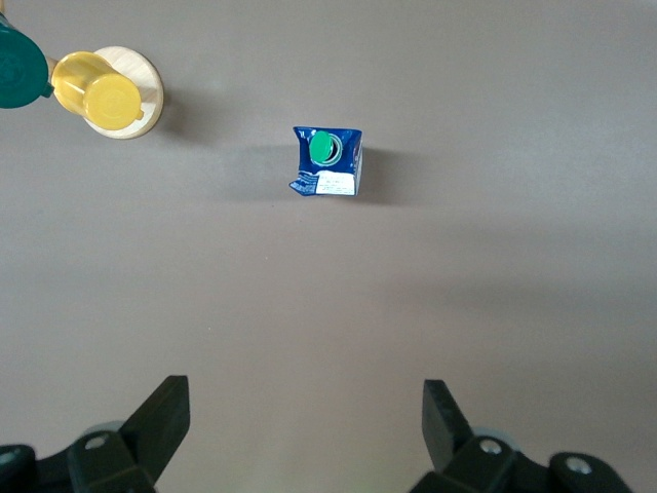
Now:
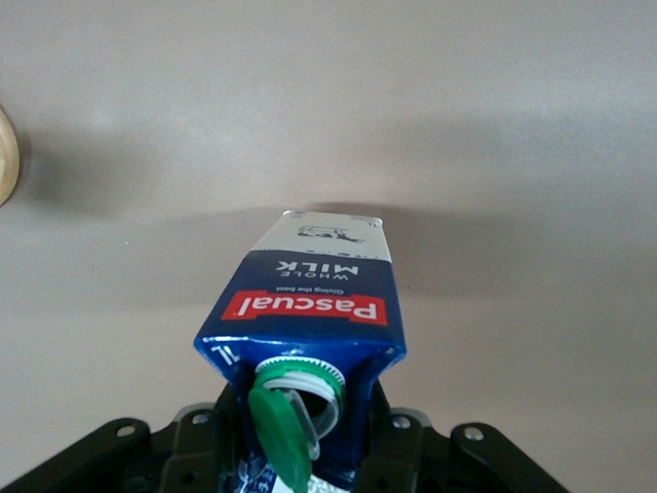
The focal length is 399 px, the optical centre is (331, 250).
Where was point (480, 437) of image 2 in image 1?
on the gripper
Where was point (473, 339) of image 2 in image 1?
[431, 241]
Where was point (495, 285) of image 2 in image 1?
[445, 205]
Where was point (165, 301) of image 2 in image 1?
[237, 202]
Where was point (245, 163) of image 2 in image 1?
[298, 117]
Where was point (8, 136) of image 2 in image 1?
[160, 91]
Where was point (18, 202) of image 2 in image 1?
[156, 132]
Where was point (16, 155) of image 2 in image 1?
[161, 103]
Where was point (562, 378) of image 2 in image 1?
[488, 273]
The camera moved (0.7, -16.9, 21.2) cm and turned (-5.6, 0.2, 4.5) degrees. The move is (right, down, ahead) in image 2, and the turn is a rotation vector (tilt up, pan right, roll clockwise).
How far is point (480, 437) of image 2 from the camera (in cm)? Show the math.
Match in image 1: it moves with the camera, so can't triangulate
Estimated depth ≈ 10.7 cm
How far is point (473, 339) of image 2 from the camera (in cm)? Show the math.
Match in image 1: (431, 241)
Lens distortion: small
Corrected for the turn = (431, 241) rotated by (5.6, -0.2, -4.5) degrees = (428, 194)
Parallax in y = 194 - 339 = -145 px
Pixels from centre = 194 - 250 = -56 px
Depth = (focal length * move down - pixels from centre * move ahead) / parallax = (399 * (-16.9) - (-56) * 21.2) / (-145) = (-6743.1 - (-1187.2)) / (-145) = -5555.9 / (-145) = 38.3 cm
